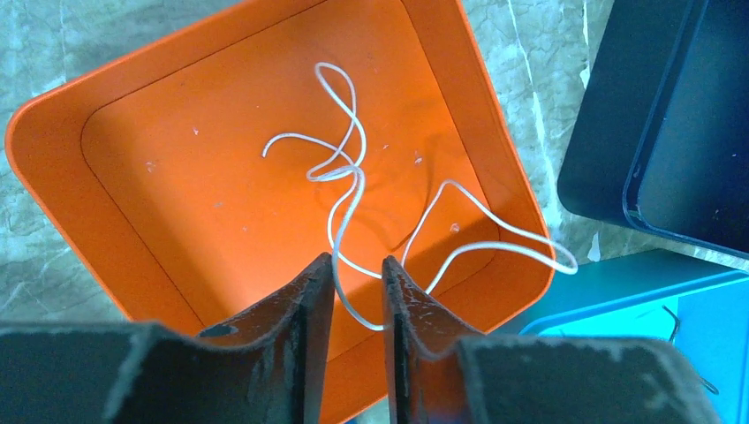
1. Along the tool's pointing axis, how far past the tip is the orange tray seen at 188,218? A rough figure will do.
4 cm
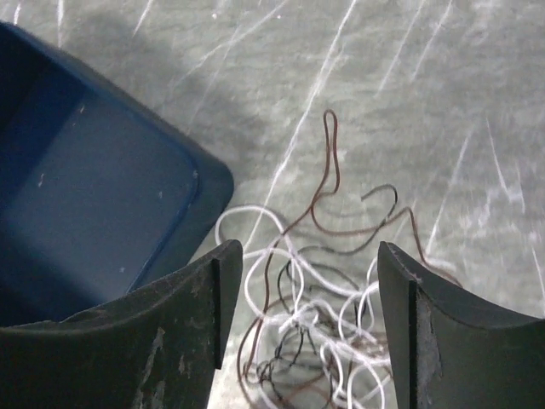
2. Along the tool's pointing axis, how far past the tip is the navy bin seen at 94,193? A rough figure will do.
10 cm
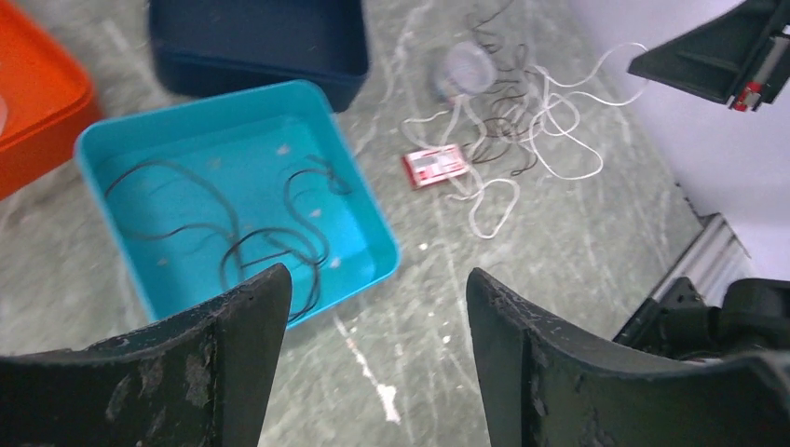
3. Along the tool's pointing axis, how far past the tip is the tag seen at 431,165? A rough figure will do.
24 cm
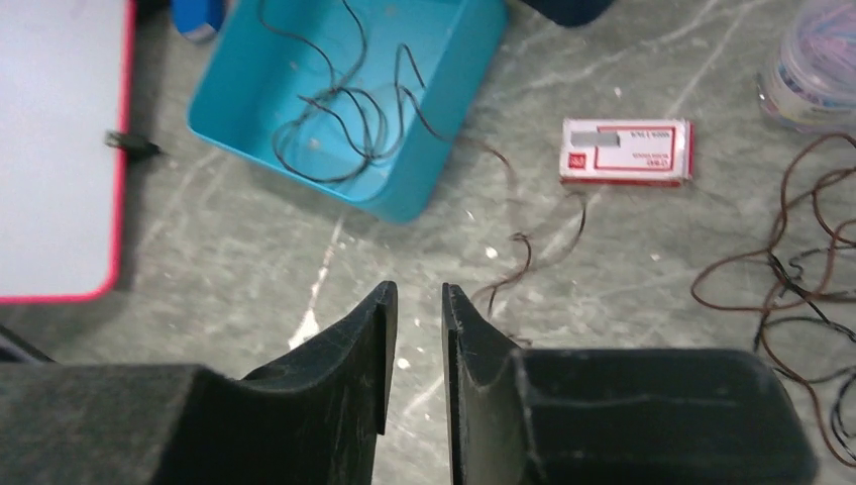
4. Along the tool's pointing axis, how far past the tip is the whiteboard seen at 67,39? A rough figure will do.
30 cm
